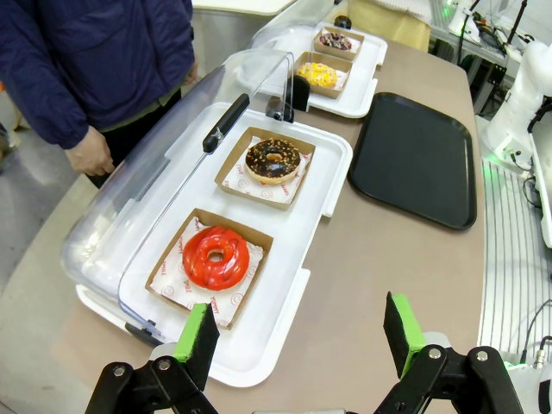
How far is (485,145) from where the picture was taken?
0.841 m

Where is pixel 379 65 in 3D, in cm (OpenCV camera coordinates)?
(28.6, -40.3, 76.4)

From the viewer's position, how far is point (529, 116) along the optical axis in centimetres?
67.3

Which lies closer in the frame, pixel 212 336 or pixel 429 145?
pixel 212 336

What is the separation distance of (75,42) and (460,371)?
2.081ft

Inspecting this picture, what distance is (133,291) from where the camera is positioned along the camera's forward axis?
40.9 centimetres

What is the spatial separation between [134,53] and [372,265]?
58.0cm

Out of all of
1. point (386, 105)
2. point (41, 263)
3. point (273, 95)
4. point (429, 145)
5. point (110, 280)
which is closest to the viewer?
point (110, 280)

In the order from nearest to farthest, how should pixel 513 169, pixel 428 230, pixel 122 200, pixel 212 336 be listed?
pixel 212 336 → pixel 122 200 → pixel 428 230 → pixel 513 169

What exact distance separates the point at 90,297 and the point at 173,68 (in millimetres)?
505

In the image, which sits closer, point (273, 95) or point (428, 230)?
point (428, 230)

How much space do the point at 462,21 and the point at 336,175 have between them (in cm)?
153.0

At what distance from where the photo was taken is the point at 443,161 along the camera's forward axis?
0.598 metres

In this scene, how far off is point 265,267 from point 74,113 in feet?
1.491

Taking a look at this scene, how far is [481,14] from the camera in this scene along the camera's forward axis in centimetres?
142.0

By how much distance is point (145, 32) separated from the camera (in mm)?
505

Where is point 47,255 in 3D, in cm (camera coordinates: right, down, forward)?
(-118.4, 22.7, 130.1)

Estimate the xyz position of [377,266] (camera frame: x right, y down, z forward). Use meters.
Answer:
(0.155, 0.085, 0.458)

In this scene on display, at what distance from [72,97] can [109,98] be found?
0.085m

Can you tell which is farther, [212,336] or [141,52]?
[141,52]

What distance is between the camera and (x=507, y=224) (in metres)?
0.674

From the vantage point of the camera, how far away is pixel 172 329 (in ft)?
1.252

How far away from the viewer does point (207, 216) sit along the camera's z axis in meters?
0.454
